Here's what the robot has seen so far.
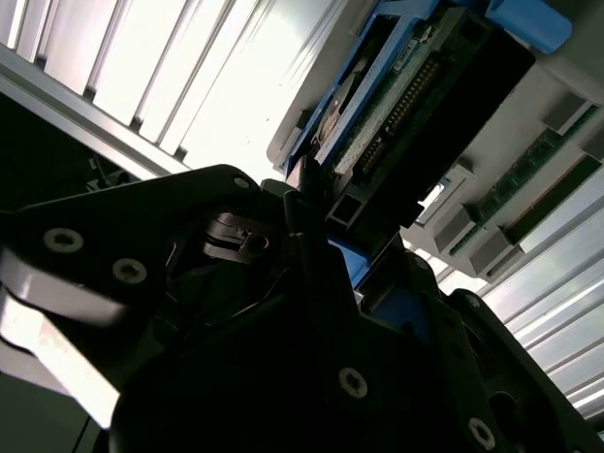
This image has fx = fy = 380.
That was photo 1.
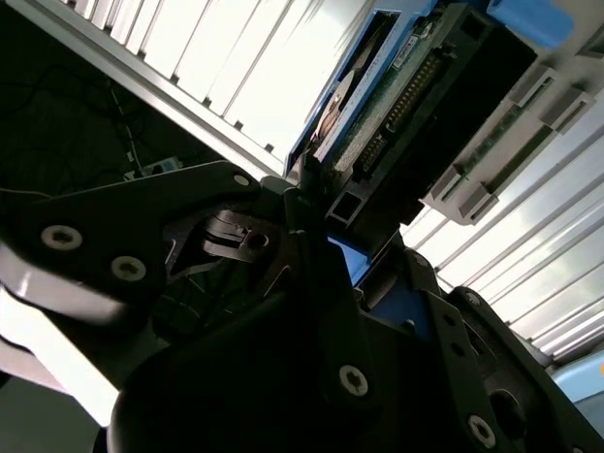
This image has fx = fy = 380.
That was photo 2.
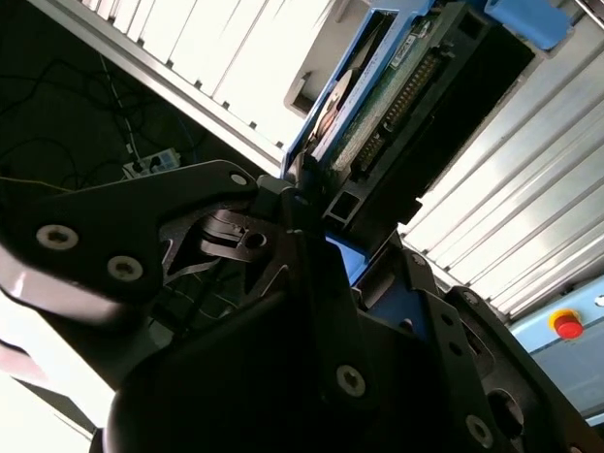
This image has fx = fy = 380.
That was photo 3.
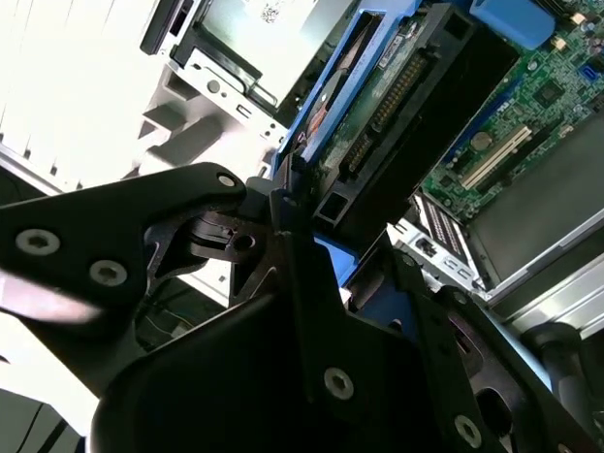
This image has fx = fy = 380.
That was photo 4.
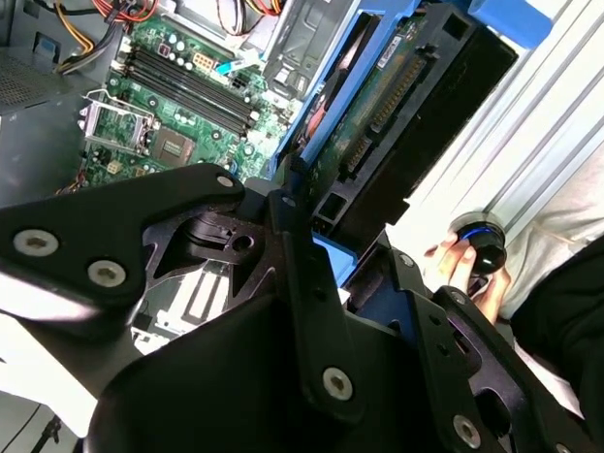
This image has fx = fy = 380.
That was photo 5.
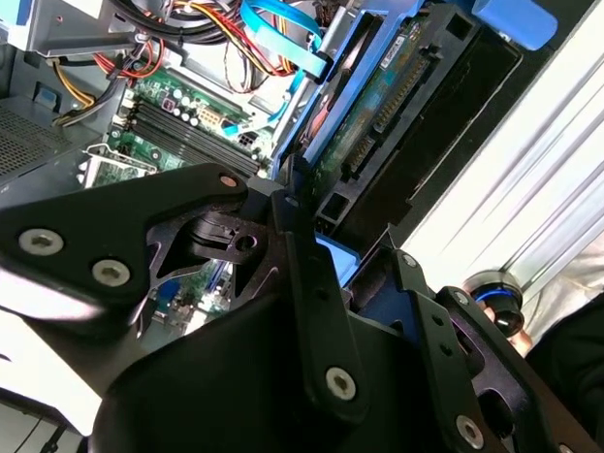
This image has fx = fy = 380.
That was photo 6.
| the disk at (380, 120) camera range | 11.4 centimetres |
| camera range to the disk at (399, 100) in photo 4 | 11.4 centimetres |
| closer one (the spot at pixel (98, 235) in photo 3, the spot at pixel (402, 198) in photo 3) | the spot at pixel (98, 235) in photo 3 |
